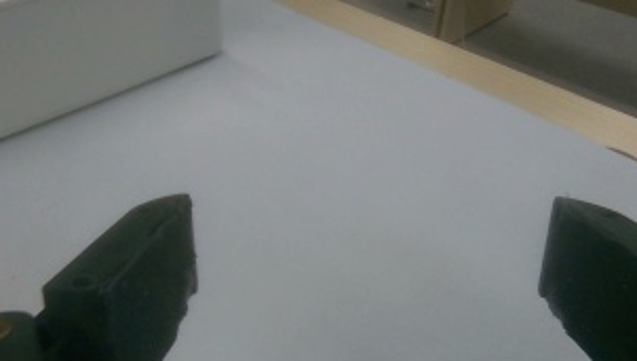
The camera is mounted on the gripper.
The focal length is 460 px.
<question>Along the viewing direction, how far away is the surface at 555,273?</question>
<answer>The camera is 0.091 metres from the surface at 555,273.</answer>
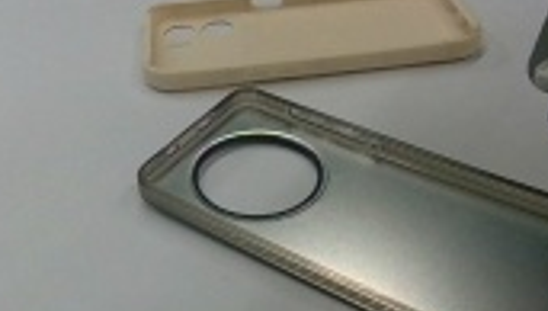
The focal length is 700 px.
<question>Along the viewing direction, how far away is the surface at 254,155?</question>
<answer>The camera is 0.302 metres from the surface at 254,155.</answer>
